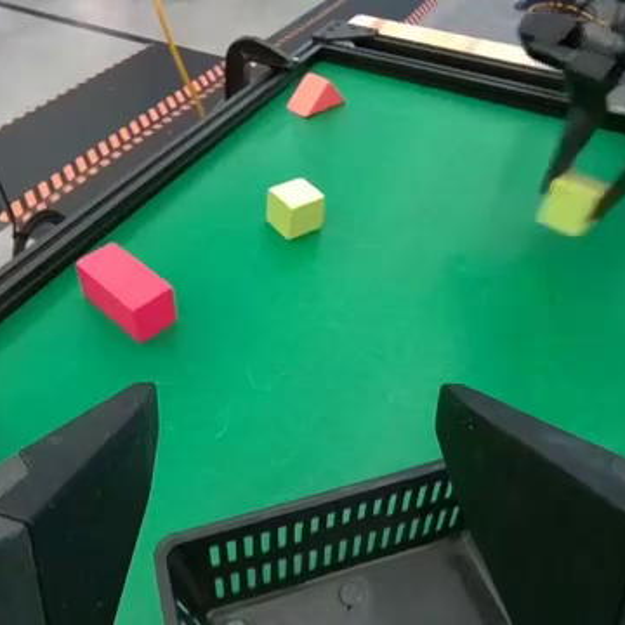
Q: Quick check: is the pink block located at x=125, y=287 more than 2 centimeters wide?
a: No
b: Yes
A: b: Yes
Q: Move the pink block located at x=125, y=287, not the camera: which way, horizontally, gets it centred in the image?
a: left
b: right
A: b: right
